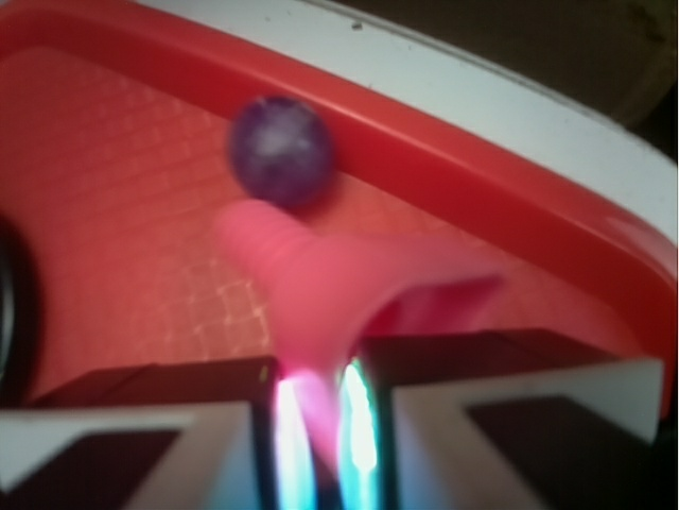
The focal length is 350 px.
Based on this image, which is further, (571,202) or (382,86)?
(382,86)

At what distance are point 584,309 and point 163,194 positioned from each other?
122mm

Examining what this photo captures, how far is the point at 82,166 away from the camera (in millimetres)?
105

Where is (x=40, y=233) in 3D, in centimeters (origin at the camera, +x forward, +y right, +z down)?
(10.0, -8.5, -0.8)

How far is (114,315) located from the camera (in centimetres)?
9.4

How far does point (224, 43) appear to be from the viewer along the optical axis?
95mm

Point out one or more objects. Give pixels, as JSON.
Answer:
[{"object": "pink bolt", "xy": [319, 308]}]

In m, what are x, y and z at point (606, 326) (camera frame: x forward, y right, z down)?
(0.090, 0.077, 0.018)

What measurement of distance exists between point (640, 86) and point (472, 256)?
134 mm

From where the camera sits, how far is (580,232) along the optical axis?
0.08 metres

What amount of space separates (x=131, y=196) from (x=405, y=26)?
0.11 meters

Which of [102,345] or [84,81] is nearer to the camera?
[102,345]

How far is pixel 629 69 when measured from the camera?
0.13 m

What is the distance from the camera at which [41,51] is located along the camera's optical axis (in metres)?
0.12

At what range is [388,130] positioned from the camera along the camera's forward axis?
0.09 m

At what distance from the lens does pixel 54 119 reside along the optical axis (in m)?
0.11

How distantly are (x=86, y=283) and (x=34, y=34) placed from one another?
0.10 meters
